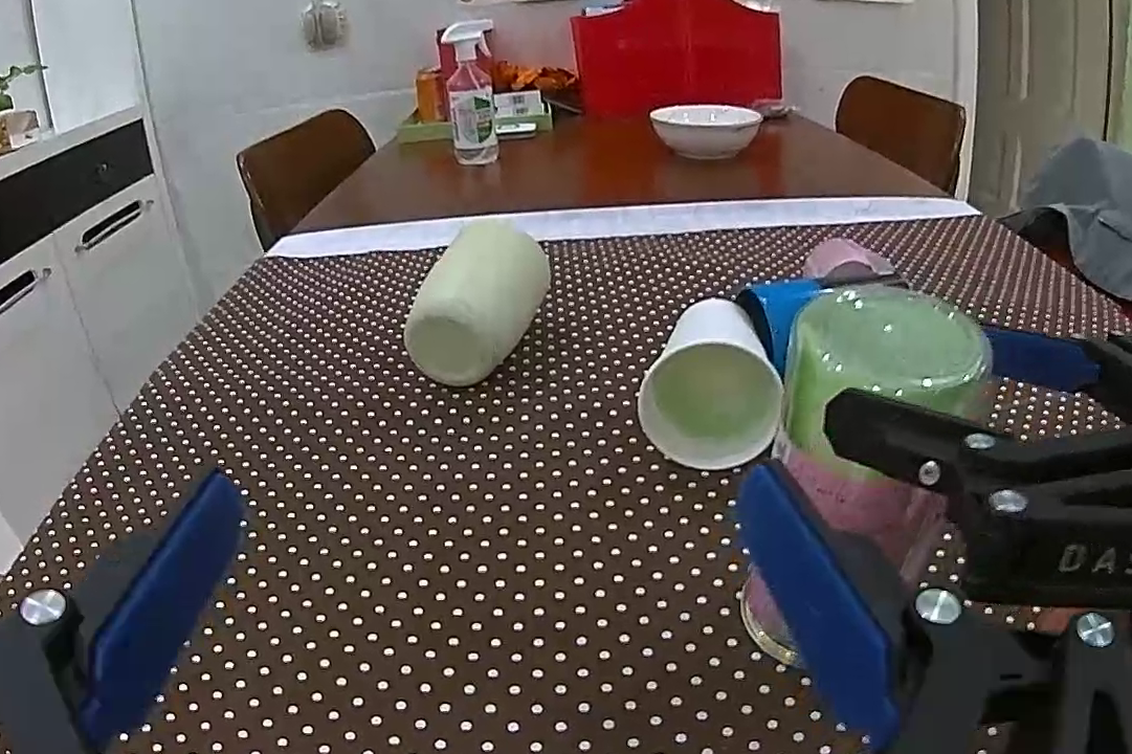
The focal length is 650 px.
Cutting a strip off one side of this photo to lose the pale green cup seen at <482, 305> but keep the white paper cup seen at <712, 399>, which side should I cut, left or right?
Answer:
left
If the white paper cup seen at <712, 399> were packed so it is in the same image column as the pale green cup seen at <482, 305>, would that mean pushing it left?
Answer:
yes
Is it true that the part of the cabinet seen at <17, 270> is anywhere but the left half of the image?
Answer:
no
